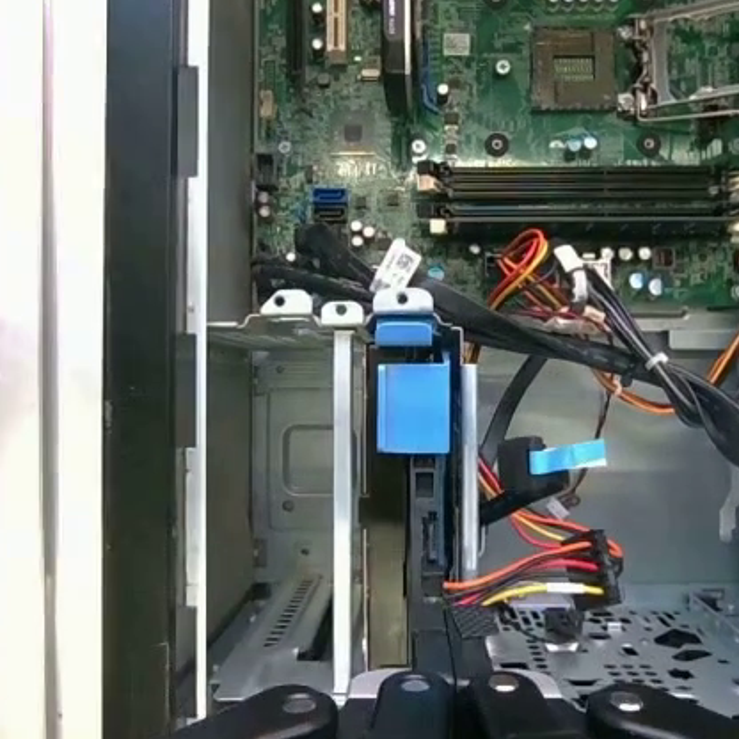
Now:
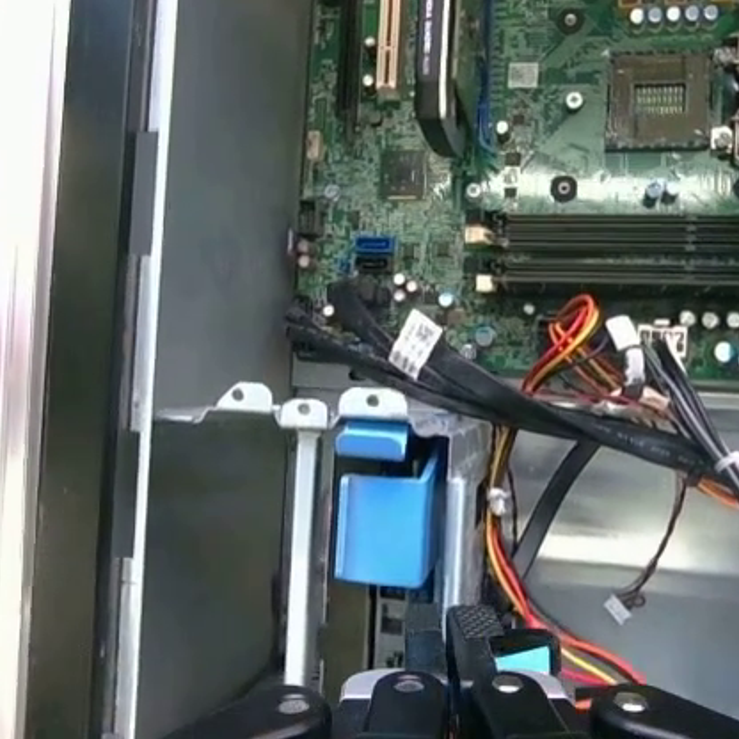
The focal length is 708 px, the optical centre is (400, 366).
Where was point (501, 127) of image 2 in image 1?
[443, 89]
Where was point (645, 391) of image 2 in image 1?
[586, 308]
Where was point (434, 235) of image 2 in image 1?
[383, 187]
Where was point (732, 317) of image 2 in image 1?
[642, 251]
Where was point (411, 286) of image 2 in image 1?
[368, 232]
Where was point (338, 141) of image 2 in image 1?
[288, 100]
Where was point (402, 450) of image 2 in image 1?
[430, 338]
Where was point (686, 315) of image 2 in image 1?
[606, 250]
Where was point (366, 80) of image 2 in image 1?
[315, 44]
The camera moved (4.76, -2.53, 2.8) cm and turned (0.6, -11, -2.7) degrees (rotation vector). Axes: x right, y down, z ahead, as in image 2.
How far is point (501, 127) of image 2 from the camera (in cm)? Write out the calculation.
Match in image 1: (443, 89)
Lens distortion: small
With the camera's turn undone = (443, 89) rotated by (-0.6, 11, 2.7) degrees = (596, 94)
Disparity in x = 596 − 501 = 95 px
Pixels from centre = 596 − 400 = 196 px
Depth = (focal length × move right − pixels from centre × move ahead) ÷ disparity = (708 × 4.76 − 196 × 2.8) ÷ 95 = (3370.08 − 548.8) ÷ 95 = 2821.28 ÷ 95 = 29.7 cm
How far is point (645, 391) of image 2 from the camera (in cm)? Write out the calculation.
Match in image 1: (586, 308)
Lens distortion: small
With the camera's turn undone = (586, 308) rotated by (-0.6, 11, 2.7) degrees = (743, 324)
Disparity in x = 743 − 645 = 98 px
Pixels from centre = 743 − 400 = 343 px
Depth = (focal length × move right − pixels from centre × move ahead) ÷ disparity = (708 × 4.76 − 343 × 2.8) ÷ 98 = (3370.08 − 960.4) ÷ 98 = 2409.68 ÷ 98 = 24.6 cm
